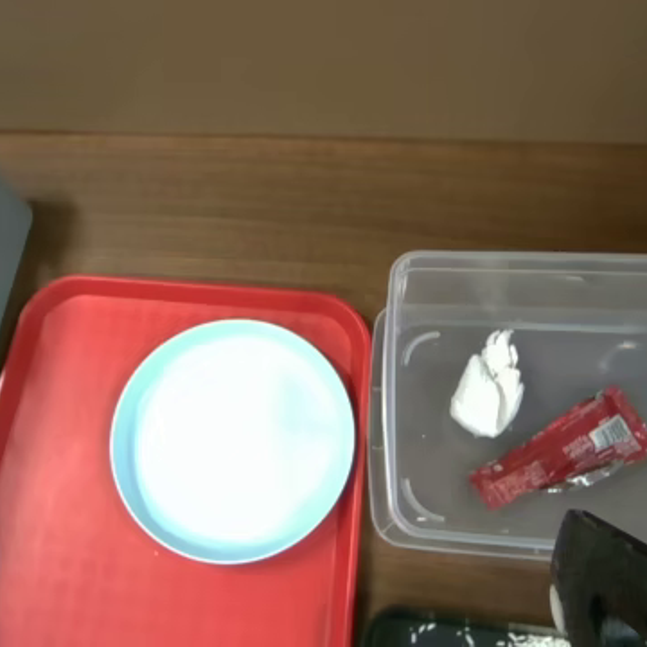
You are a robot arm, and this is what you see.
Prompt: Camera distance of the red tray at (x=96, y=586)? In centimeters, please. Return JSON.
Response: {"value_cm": 42.3}

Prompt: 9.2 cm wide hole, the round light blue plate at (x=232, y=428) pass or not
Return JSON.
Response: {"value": false}

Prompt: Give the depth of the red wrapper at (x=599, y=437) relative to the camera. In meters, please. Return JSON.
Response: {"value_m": 0.414}

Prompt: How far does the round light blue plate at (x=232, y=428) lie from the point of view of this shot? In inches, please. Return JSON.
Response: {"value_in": 18.0}

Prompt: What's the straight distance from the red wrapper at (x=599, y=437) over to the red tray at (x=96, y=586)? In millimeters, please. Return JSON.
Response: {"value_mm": 379}

